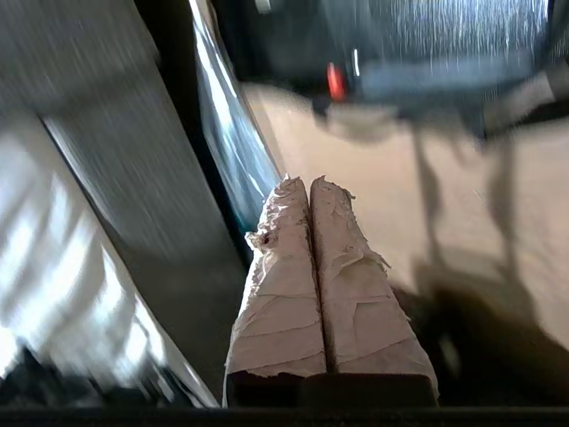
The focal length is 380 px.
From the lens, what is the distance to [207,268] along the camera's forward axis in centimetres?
77.6

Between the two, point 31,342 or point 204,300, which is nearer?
point 31,342

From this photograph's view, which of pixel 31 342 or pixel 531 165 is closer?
pixel 531 165

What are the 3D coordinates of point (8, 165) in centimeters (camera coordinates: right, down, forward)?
(-42.4, -7.3, 57.2)

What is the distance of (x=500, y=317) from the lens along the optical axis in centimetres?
48.0

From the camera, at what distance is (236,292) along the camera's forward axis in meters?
0.824

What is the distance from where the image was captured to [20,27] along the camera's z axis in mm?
533

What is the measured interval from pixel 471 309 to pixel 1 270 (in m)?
0.693

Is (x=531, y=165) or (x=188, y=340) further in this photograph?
(x=188, y=340)

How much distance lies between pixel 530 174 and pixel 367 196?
9.09 inches

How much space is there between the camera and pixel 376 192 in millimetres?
550

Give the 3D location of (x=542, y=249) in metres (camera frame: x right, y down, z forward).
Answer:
(0.265, 0.037, 0.397)

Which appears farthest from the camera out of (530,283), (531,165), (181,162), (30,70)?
(181,162)

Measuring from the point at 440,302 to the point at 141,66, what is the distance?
0.601m

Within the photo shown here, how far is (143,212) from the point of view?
691mm

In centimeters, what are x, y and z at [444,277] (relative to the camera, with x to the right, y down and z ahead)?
(21.6, 8.7, 52.3)

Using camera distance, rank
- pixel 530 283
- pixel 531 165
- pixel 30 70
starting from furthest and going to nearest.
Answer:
pixel 30 70, pixel 530 283, pixel 531 165

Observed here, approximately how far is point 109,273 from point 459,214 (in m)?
0.566

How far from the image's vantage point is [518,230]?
407mm

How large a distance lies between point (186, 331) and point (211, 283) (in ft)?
0.351

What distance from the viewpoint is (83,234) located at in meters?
0.641

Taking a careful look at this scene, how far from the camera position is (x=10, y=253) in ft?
1.912

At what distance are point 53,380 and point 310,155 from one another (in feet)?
1.905
